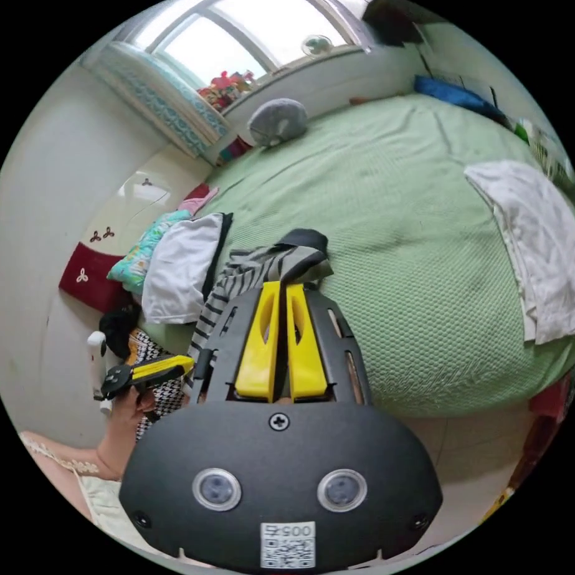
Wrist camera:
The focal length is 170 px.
Question: Between pixel (395, 291) and pixel (430, 357), how far is it, in inches?
Answer: 3.9 inches

Question: So how far is pixel (264, 141) from pixel (386, 331), in inches?
Answer: 49.9 inches

Question: What depth does the camera see pixel (264, 141) at, in inches?
Answer: 35.7 inches

Question: need distance pixel (338, 214) to pixel (281, 135)
(in inches)
Answer: 36.8 inches

Question: What distance separates pixel (386, 331) from the camera, in inches?
Answer: 7.8 inches

Question: how far away is pixel (147, 204) from the camera in this shot
(in inches)
Answer: 36.8 inches

Question: Is the distance from the camera to pixel (430, 357) greater than the distance to pixel (395, 291)? Return a boolean.
Answer: false

